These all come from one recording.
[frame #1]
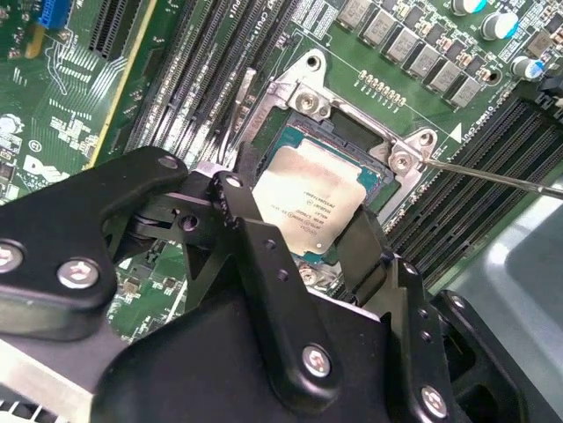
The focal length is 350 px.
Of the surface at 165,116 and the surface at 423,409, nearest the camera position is the surface at 423,409.
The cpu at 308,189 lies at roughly 14.6 centimetres from the camera.
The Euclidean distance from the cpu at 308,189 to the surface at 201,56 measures 6.6 centimetres.
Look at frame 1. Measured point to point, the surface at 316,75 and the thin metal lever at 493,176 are 7.2 centimetres apart.
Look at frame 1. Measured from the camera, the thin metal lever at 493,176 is 11.2 centimetres away.
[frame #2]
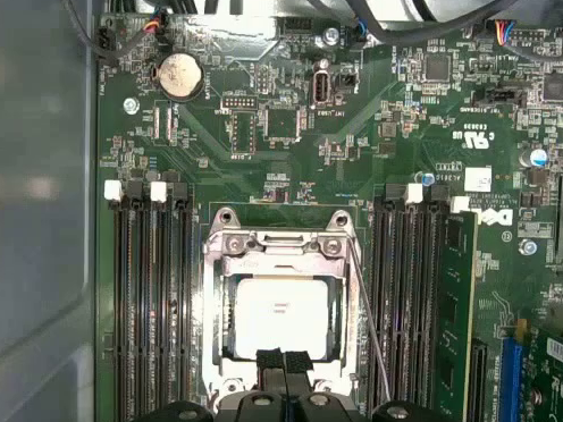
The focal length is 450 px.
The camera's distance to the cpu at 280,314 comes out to 21.8 centimetres.
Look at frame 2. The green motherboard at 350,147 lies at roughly 22.2 centimetres from the camera.
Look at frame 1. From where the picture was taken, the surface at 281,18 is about 12.4 centimetres away.
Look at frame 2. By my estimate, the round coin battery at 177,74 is 20.8 centimetres from the camera.
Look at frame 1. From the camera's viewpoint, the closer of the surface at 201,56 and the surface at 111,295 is the surface at 111,295.
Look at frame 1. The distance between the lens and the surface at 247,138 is 14.5 centimetres.
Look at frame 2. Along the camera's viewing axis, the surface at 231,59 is 21.5 centimetres out.
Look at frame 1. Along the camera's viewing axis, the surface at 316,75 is 13.3 centimetres out.
